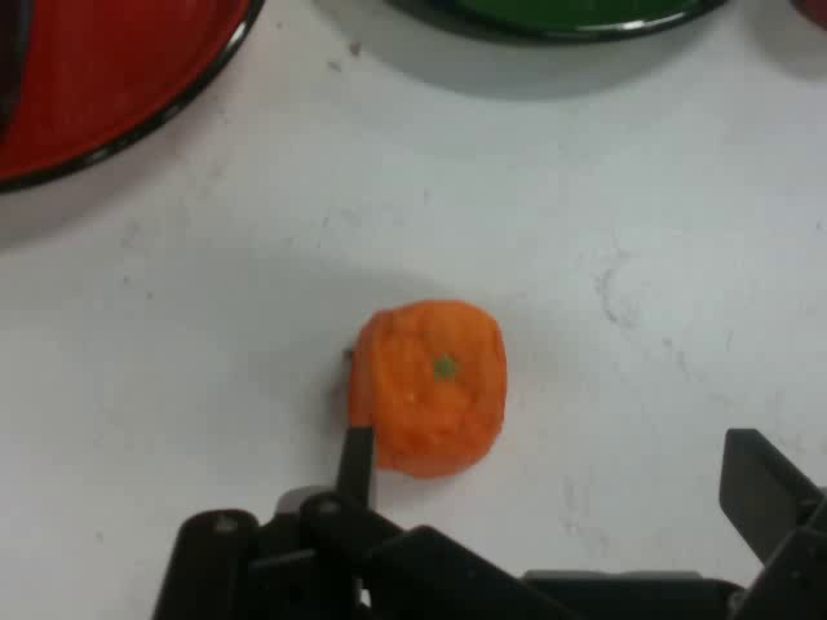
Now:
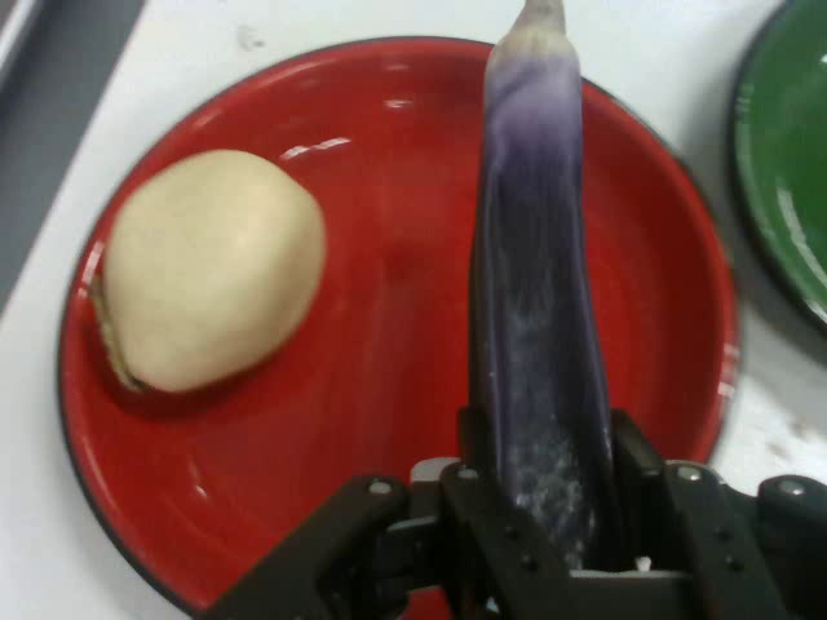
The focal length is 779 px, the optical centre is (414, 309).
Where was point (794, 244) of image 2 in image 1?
out of view
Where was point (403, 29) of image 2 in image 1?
out of view
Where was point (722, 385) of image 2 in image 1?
out of view
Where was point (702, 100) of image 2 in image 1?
out of view
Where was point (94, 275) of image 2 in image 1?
out of view
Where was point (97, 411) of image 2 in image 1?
out of view
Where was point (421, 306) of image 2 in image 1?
out of view
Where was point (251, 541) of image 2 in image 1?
out of view
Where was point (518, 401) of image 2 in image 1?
out of view
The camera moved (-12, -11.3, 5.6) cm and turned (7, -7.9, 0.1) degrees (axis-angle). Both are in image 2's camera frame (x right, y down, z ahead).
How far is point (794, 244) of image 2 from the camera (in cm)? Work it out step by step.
In image 1: out of view, so can't triangulate
Estimated depth ≈ 30.5 cm
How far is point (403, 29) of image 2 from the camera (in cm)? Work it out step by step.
In image 1: out of view, so can't triangulate
Estimated depth ≈ 36.7 cm
